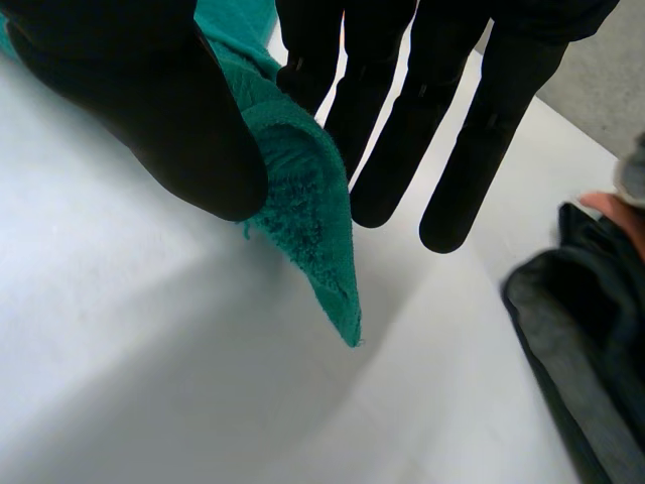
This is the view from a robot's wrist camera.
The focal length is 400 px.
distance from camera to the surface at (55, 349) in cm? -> 12.8 centimeters
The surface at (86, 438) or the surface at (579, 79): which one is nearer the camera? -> the surface at (86, 438)
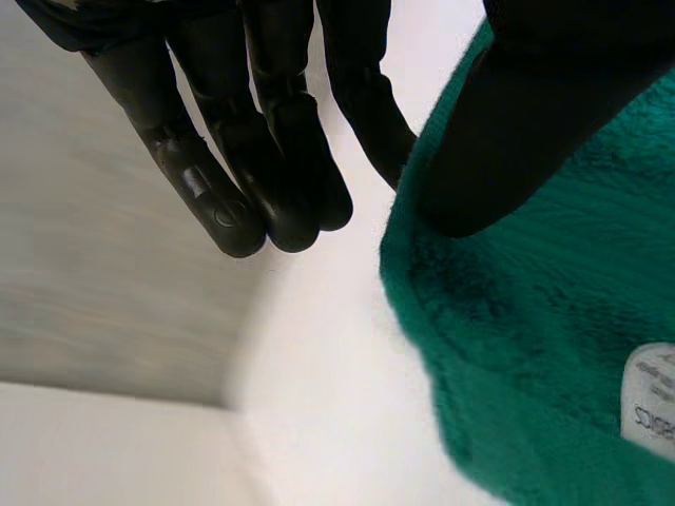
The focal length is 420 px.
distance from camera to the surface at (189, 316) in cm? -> 60.0 centimeters
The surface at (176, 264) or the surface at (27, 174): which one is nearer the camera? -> the surface at (27, 174)
